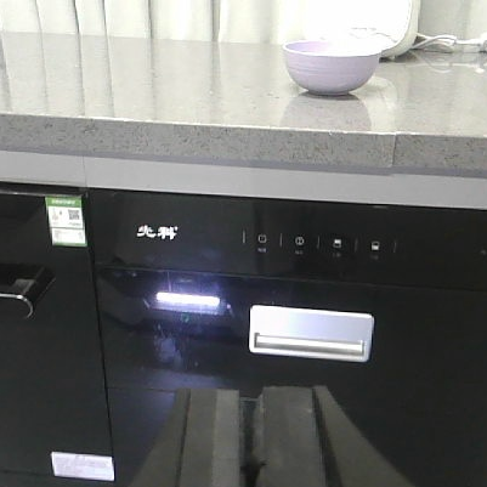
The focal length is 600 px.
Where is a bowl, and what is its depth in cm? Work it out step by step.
Position in the image: (329, 67)
Edge pixels: (287, 68), (374, 68)
Size in pixels = 374 - 287 = 87 px
True size ≈ 11.4 cm
Distance from the camera = focal length * true size / size in pixels = 600 * 11.4 / 87 = 78.6 cm
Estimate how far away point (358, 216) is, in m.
0.73
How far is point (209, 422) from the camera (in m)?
0.10
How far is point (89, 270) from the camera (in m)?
0.80
